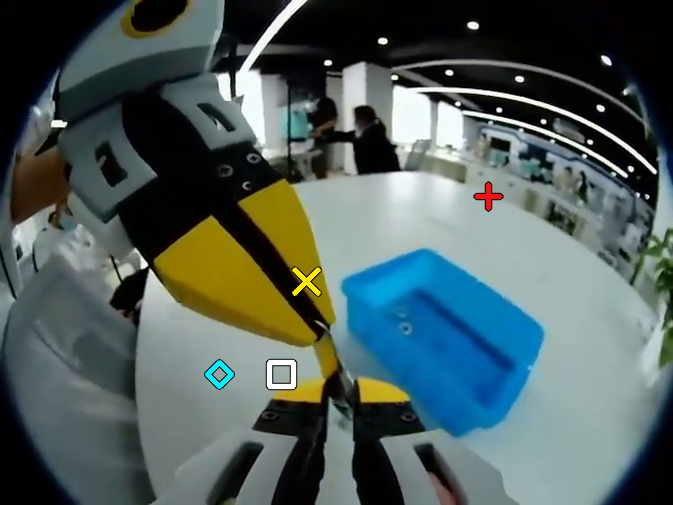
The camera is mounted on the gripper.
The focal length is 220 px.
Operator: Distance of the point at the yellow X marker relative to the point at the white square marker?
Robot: roughly 14.9 centimetres
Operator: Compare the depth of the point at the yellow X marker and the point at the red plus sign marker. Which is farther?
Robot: the point at the red plus sign marker
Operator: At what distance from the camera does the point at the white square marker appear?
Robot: roughly 17.7 centimetres
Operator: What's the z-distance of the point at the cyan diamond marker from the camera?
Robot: roughly 16.9 centimetres
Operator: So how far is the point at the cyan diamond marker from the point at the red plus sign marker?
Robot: roughly 102.8 centimetres
